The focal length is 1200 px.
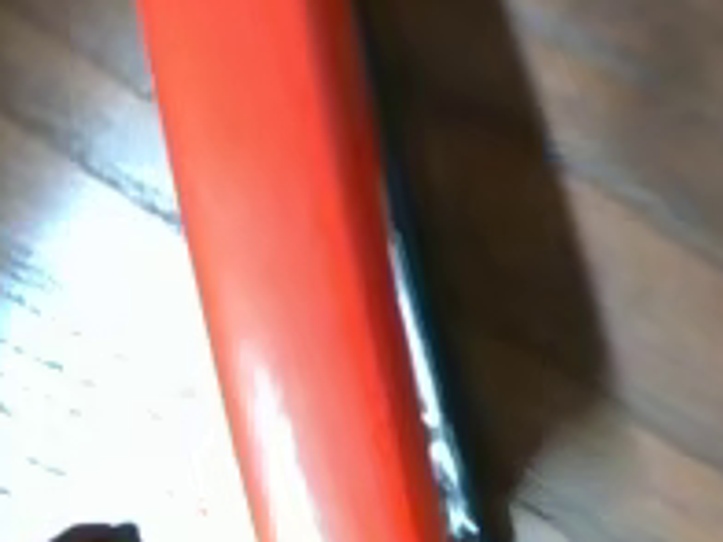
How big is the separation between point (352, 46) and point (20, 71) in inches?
2.35

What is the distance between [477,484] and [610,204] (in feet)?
0.152

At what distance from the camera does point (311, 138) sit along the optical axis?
0.136 m

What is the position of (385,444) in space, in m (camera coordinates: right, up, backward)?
(0.003, -0.019, -0.137)

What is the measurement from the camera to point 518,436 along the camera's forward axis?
174 millimetres

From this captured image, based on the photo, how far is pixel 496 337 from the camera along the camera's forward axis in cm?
17.1

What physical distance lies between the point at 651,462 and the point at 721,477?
10mm

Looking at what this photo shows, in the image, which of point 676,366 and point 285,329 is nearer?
point 285,329

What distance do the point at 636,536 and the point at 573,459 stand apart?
0.59 inches

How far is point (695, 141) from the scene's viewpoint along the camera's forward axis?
0.158 meters

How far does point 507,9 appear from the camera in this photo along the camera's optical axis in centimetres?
16.0

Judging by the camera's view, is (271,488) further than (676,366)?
No

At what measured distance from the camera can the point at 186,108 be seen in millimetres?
139

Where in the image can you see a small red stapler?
[304, 363]

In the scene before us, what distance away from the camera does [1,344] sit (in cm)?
18.9

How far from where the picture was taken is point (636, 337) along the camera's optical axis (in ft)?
0.547

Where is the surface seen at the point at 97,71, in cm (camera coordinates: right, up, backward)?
(-3.7, 2.9, -17.5)
